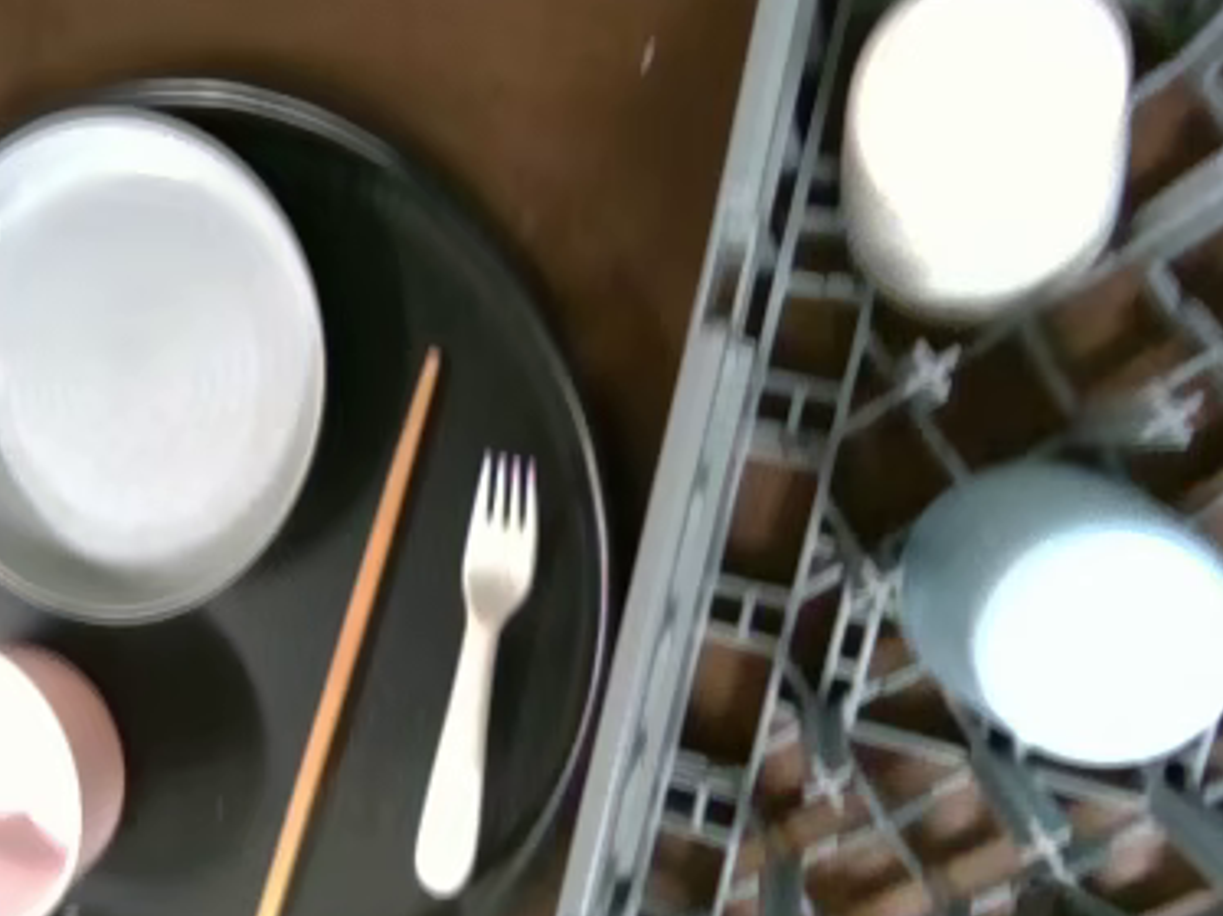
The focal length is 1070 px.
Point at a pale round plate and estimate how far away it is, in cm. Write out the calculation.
Location: (116, 318)
Edges: (112, 109), (112, 619)
Size in the image = 619 - 109 = 510 px
Real size ~ 19.1 cm
Distance from the camera = focal length * real size / size in the image = 1070 * 19.1 / 510 = 40.1 cm
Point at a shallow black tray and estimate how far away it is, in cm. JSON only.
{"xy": [210, 678], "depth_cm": 42.0}
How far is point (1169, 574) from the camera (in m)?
0.23
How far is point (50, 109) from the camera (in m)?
0.40
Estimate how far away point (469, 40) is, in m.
0.37
